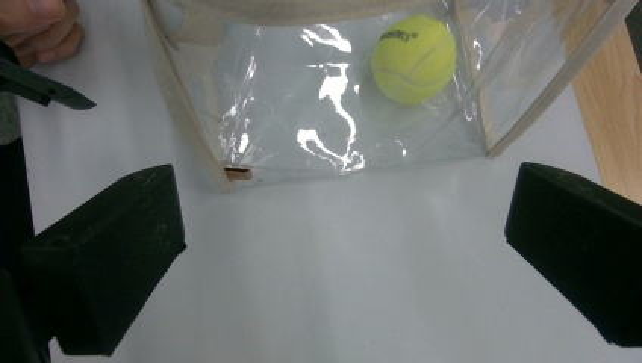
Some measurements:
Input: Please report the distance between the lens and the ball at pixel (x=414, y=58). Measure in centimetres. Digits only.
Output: 25.3
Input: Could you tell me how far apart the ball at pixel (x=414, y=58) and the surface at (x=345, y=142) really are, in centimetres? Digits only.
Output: 8.9
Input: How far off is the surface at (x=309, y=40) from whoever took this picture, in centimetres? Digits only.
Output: 30.3
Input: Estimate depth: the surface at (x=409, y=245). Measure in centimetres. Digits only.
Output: 28.8
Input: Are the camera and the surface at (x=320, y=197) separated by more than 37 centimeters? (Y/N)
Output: N.
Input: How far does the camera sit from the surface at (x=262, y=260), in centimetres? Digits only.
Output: 27.5
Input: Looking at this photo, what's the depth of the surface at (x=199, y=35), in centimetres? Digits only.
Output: 28.6
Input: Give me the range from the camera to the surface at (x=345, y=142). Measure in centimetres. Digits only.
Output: 29.5
